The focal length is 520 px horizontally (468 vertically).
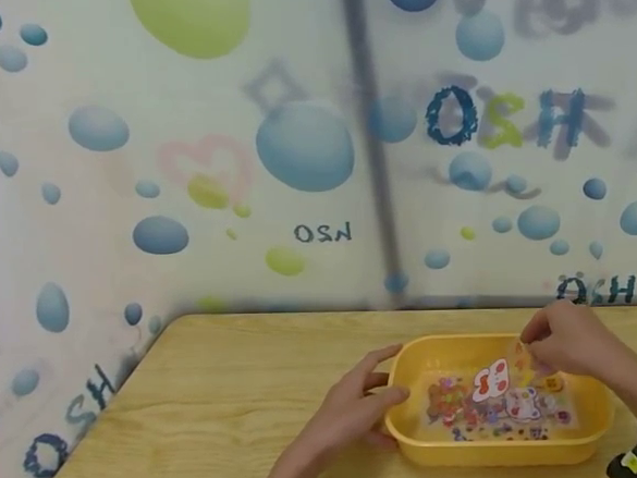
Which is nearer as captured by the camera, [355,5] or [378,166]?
[355,5]

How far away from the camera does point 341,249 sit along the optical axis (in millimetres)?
746

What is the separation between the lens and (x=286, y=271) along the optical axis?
784 mm

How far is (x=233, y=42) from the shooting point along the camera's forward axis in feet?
1.980

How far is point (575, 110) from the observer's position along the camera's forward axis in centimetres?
56.6

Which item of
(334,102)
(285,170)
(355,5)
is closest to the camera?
(355,5)

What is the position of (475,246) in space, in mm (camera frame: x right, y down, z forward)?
(220, 14, 720)

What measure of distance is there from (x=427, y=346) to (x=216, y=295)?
1.122ft

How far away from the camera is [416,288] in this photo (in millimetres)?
771

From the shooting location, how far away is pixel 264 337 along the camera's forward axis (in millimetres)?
799

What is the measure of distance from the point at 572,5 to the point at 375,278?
18.74 inches

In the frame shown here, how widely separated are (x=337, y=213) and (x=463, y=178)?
178mm

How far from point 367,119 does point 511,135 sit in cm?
18.0

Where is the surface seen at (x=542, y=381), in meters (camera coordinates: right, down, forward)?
(0.271, 0.200, 0.608)

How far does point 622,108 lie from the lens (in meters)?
0.548

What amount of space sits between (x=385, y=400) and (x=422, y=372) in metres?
0.106

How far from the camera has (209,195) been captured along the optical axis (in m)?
0.743

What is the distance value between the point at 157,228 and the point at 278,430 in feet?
1.091

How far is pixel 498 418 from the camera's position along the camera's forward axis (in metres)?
0.581

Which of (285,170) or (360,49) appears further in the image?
(285,170)

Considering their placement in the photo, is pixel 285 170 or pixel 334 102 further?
pixel 285 170

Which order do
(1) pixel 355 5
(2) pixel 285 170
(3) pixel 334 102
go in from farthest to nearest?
1. (2) pixel 285 170
2. (3) pixel 334 102
3. (1) pixel 355 5

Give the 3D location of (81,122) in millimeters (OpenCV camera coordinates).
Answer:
(-257, -148, 673)
